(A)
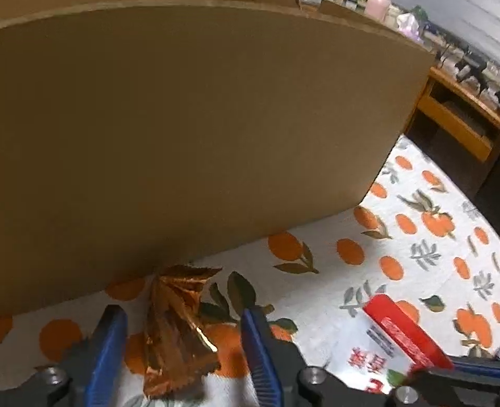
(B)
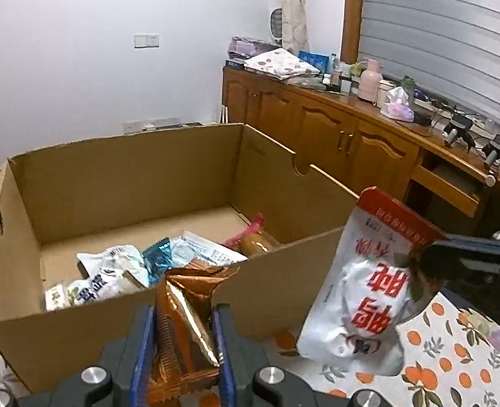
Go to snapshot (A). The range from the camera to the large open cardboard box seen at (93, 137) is 78 mm.
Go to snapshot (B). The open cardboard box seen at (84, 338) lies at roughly 153 mm from the camera.
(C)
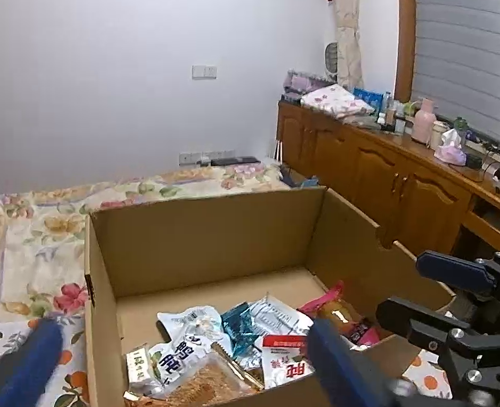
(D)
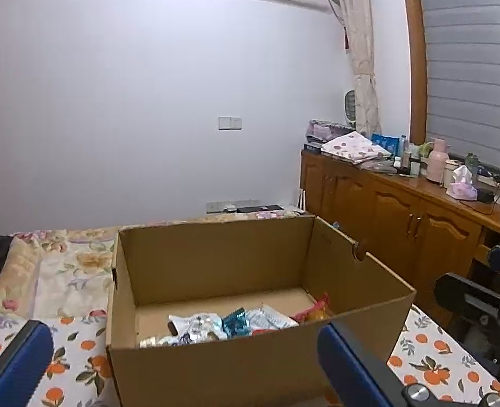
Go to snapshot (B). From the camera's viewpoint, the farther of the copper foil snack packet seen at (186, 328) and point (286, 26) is point (286, 26).
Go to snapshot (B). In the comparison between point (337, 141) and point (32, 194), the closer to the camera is point (32, 194).
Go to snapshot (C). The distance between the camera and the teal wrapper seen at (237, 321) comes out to 333 mm.
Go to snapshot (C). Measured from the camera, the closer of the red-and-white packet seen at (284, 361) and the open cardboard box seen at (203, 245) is the red-and-white packet.
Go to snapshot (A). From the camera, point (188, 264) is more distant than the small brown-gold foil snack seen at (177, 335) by 44 mm.
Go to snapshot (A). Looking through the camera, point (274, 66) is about 95 mm away.
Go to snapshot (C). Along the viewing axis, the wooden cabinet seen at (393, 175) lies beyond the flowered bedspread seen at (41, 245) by 653 mm.
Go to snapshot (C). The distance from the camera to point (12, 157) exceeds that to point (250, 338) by 1255 mm.
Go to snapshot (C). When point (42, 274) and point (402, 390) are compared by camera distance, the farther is point (42, 274).
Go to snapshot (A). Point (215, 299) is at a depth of 149 mm.
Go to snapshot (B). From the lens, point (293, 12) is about 1862 mm away.
